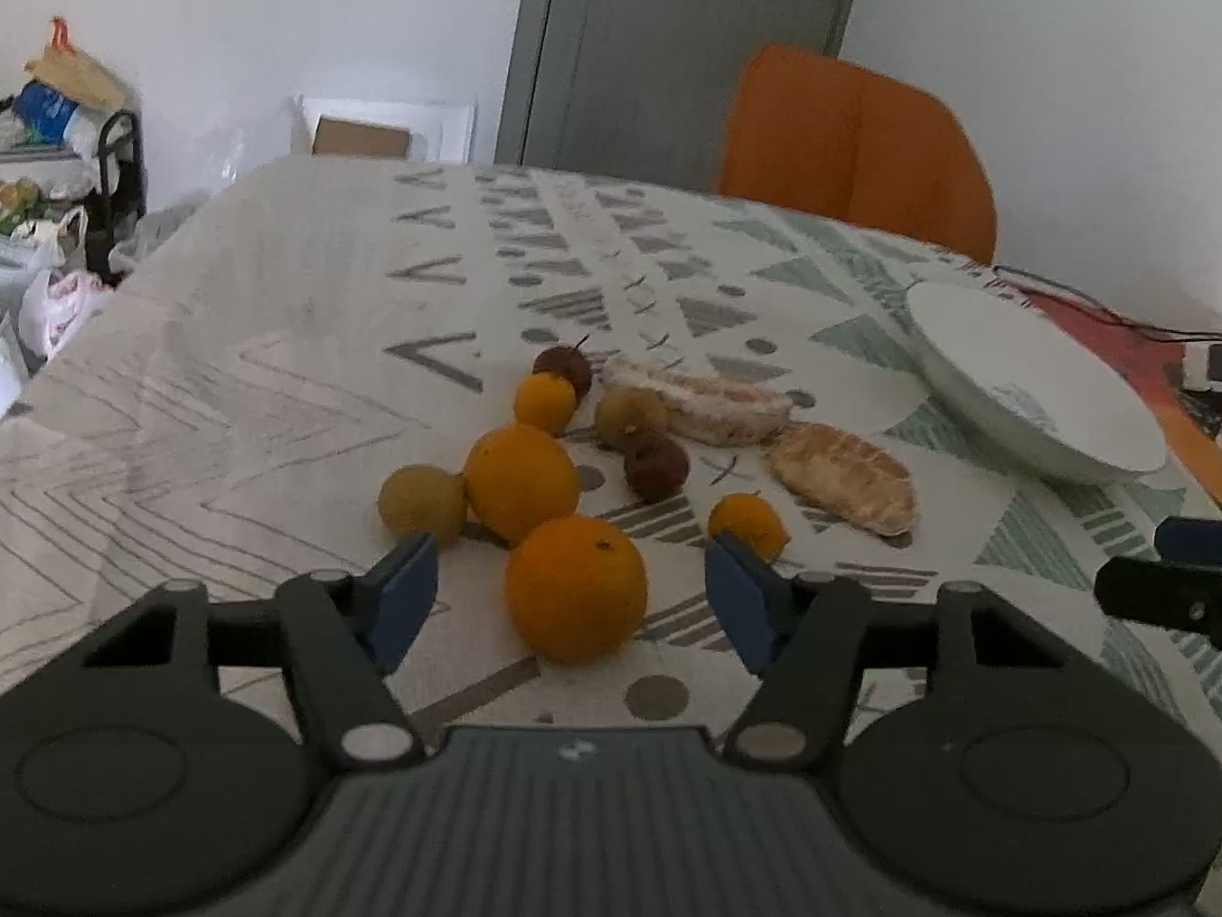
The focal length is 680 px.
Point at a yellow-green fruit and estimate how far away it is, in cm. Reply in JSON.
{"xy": [424, 498], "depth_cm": 20.2}
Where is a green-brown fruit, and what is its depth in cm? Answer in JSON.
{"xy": [629, 412], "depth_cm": 26.1}
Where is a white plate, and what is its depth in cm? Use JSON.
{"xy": [1001, 363], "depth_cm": 40.6}
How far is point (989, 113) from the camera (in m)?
1.12
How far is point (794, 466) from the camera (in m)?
0.27
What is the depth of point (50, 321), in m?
1.13
